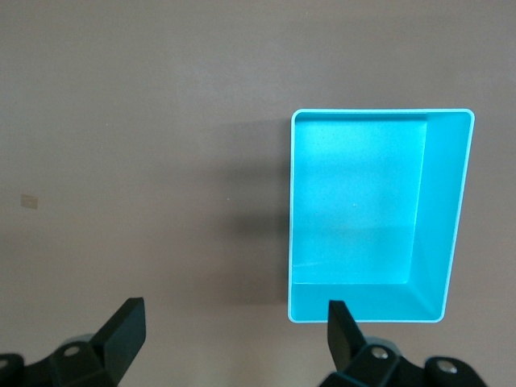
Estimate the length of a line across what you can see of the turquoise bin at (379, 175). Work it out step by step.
Physical size ~ 25.2 cm
Edge pixels: (290, 214), (459, 217)
Apparent size = sqrt((459 - 290)**2 + (217 - 214)**2) = 169 px
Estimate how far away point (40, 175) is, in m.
0.534
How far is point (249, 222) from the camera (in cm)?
54.9
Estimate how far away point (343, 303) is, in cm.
13.8
